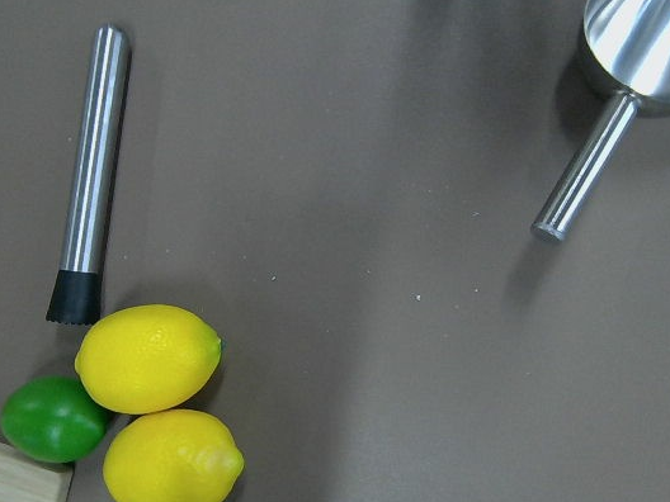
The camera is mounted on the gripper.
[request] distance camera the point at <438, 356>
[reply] 38.0 cm
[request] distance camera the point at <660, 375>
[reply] 36.5 cm
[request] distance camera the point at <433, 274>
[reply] 38.4 cm
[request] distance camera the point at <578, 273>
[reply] 37.5 cm
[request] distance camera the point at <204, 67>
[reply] 41.2 cm
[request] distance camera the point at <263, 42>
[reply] 40.9 cm
